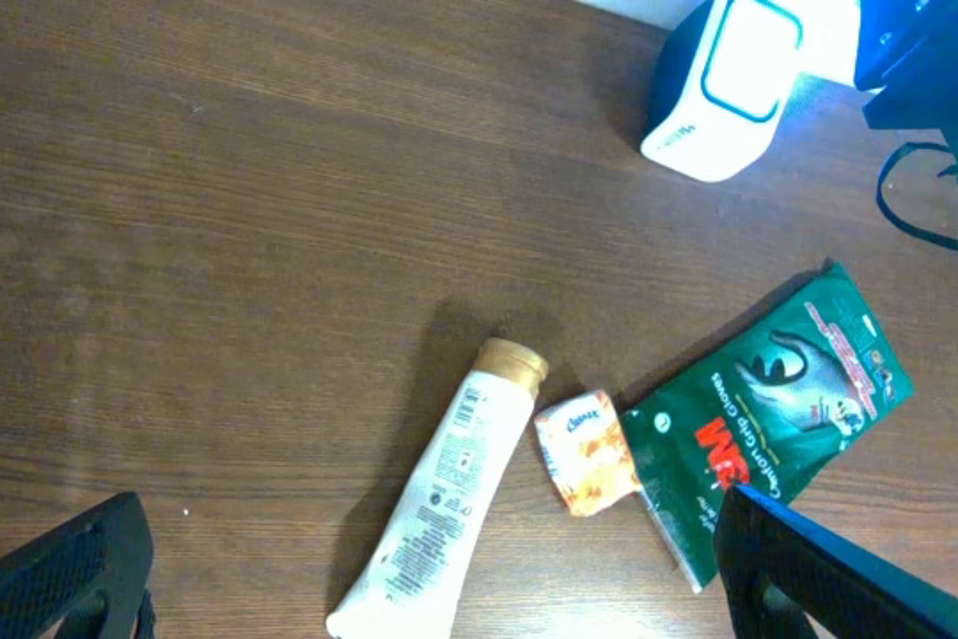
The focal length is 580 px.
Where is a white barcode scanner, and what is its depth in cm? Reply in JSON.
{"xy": [728, 59], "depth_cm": 43.2}
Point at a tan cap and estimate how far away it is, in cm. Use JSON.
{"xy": [508, 361], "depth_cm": 37.1}
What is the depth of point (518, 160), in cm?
44.8
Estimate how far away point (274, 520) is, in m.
0.353
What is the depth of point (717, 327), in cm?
48.4
